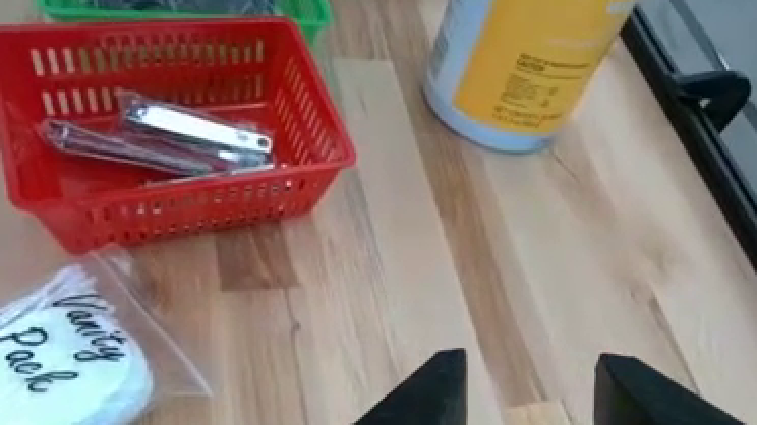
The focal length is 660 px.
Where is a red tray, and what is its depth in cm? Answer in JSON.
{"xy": [226, 66], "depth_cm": 38.6}
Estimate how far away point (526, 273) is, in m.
0.407
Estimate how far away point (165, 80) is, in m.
0.374
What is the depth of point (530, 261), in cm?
41.3
